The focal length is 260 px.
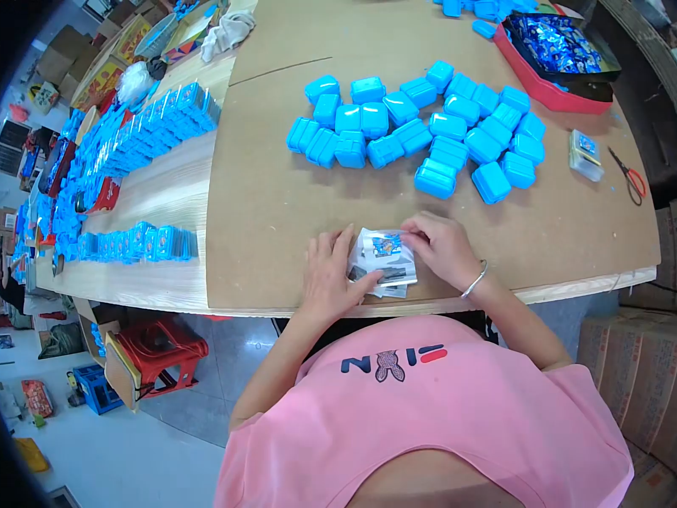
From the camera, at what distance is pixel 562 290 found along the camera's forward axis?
0.33m

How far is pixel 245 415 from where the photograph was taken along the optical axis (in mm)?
315

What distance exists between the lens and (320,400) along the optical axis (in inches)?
9.05

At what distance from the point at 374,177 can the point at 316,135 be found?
11.8cm

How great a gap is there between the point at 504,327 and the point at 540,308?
98.0 centimetres

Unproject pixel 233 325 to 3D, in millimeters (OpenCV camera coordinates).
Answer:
(-553, 366, 1250)

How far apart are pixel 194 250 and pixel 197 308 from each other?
117mm

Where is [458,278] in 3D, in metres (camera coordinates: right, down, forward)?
(0.155, 0.032, 0.314)

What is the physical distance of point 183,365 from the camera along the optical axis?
110.7cm

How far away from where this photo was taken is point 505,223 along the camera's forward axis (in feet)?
1.17

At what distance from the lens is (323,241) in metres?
0.37

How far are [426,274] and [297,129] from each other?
318mm

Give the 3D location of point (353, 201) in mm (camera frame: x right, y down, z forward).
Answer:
(23, -84, 410)

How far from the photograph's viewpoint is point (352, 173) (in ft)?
1.36

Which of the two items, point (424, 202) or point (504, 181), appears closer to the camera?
point (504, 181)

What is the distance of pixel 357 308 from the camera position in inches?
15.70

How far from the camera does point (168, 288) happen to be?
494 millimetres

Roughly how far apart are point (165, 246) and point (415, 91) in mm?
512

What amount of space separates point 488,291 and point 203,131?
0.64m
